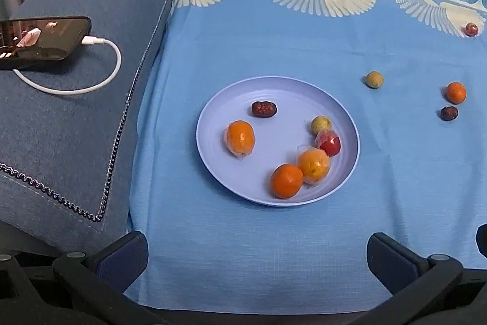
[request] Which do you think is wider in real life, the orange fruit at column 286, row 180 or the lilac plate at column 281, row 134?
[reply] The lilac plate.
[request] Please say whether the yellow fruit at column 314, row 160 is too wide for gripper fingers that open to 2 centimetres. (yes/no)
[reply] Yes.
[request] From the yellow fruit at column 314, row 160, in which camera directions and by how much does the red fruit at column 328, row 142 lie? Left/right, up/down, forward/back please.
[reply] Right by 2.3 centimetres / up by 2.1 centimetres / forward by 3.0 centimetres.
[request] What is the camera-frame offset (left/right, up/down, forward/back) of the orange fruit at column 286, row 180 relative to the yellow fruit at column 314, row 160?
[reply] Left by 3.2 centimetres / down by 2.2 centimetres / back by 1.5 centimetres.
